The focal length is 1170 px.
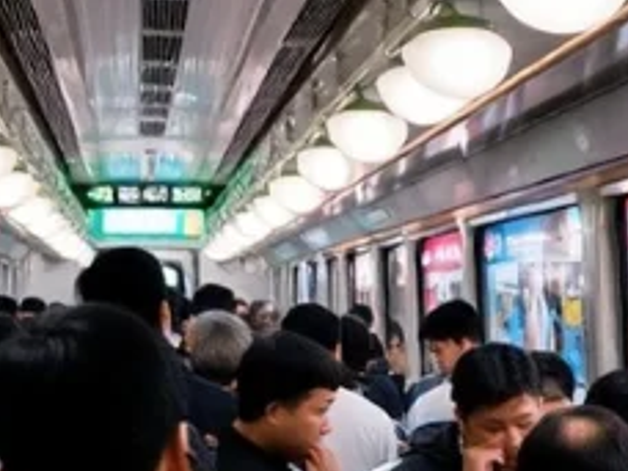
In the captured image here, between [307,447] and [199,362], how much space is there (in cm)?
182

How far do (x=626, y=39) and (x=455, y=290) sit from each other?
479 centimetres

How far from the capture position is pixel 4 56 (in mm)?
7005

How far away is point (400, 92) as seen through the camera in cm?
509

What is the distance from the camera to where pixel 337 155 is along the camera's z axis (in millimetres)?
7685

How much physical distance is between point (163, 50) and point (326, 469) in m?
4.25

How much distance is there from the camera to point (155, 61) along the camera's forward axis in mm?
7436

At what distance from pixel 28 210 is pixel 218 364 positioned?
7035 mm

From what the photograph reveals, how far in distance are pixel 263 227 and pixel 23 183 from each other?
12.9ft

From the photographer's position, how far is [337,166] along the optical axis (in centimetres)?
786

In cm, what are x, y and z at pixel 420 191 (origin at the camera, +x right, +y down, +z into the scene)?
(85, -35, 959)

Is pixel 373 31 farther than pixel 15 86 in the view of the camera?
No

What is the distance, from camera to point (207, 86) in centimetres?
808

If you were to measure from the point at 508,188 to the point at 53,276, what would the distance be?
15404 millimetres

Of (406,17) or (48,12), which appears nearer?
(406,17)

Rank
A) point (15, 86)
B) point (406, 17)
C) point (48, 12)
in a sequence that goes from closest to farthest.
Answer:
point (406, 17), point (48, 12), point (15, 86)

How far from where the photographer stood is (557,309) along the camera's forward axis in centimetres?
731

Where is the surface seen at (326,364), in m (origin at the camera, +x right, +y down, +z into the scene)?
(0.03, 0.35, 3.16)

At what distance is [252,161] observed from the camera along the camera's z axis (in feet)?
38.5

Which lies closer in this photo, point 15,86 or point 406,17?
point 406,17

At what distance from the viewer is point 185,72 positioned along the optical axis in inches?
298

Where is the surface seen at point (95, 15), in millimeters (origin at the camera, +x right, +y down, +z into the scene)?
(-1121, -1122, 5916)

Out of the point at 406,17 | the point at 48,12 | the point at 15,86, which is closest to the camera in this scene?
the point at 406,17
